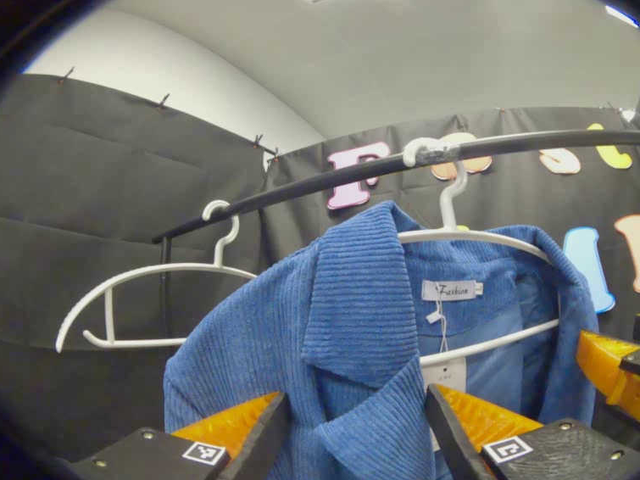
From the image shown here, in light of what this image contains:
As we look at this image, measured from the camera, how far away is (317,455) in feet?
0.353

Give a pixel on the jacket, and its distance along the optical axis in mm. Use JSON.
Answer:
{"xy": [348, 343], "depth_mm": 132}

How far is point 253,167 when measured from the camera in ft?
4.562

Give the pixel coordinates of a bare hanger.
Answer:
[145, 284]

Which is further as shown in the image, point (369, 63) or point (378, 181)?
point (369, 63)

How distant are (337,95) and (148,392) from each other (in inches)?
116.99

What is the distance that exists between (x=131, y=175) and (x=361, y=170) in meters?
1.002

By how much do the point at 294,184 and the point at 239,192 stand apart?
41.85 inches

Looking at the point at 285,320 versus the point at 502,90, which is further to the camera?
the point at 502,90

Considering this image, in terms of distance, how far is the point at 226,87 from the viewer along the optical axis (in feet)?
6.192

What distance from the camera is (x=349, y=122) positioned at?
9.435 ft

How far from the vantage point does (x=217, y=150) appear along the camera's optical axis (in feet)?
4.043

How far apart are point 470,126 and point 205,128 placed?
126.8 centimetres

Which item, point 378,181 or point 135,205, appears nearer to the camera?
point 135,205

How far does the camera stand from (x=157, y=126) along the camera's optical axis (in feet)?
3.199

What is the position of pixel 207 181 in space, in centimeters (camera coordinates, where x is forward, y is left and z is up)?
(113.6, 51.5, 30.1)

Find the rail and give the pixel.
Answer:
[569,142]

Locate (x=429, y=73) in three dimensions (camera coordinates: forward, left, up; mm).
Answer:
(1888, -932, 1751)

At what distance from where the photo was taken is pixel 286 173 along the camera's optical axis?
4.475 feet

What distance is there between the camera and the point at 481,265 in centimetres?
21.3
